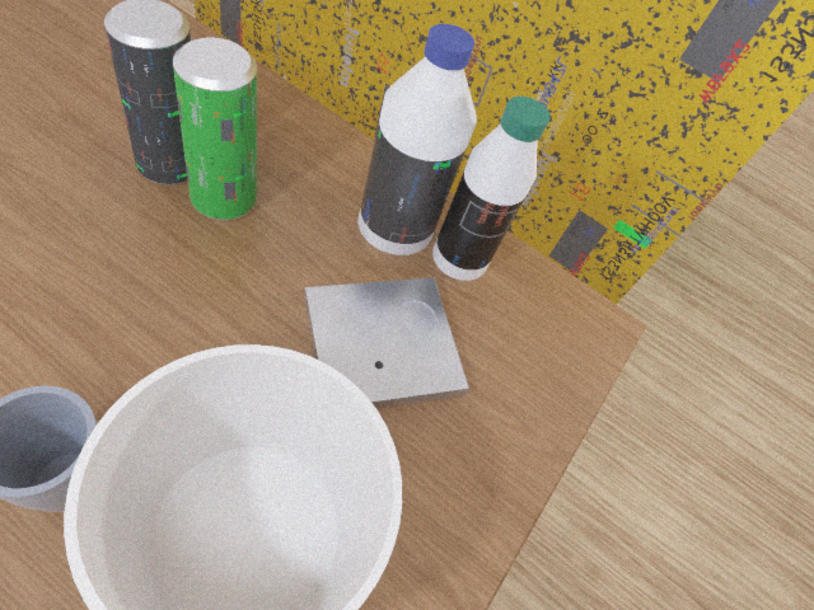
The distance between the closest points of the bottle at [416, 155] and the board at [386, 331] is 0.034 m.
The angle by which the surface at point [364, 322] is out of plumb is 90 degrees.
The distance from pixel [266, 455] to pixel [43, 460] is 0.128 m.
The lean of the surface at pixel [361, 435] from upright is 6 degrees.
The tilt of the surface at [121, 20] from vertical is 89 degrees.
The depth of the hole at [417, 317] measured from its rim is 0.003 m.
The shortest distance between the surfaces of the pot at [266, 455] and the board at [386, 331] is 0.028 m.
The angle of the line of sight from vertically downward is 36 degrees.
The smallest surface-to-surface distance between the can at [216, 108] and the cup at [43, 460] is 0.191 m.
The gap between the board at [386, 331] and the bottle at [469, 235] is 0.020 m.
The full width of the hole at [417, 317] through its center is 0.031 m.
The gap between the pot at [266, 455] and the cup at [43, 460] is 0.009 m.
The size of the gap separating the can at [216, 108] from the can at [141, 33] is 0.005 m.
